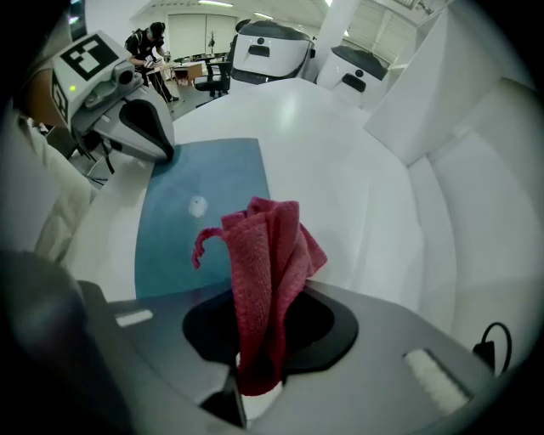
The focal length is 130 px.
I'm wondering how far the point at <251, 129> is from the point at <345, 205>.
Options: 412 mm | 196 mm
196 mm
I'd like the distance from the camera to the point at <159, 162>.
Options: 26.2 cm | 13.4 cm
13.4 cm
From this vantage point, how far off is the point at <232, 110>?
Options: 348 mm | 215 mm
215 mm
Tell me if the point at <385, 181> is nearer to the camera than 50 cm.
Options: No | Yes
Yes
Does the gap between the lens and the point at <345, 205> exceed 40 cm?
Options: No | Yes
No
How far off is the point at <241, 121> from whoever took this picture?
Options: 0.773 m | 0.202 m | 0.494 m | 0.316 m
0.202 m
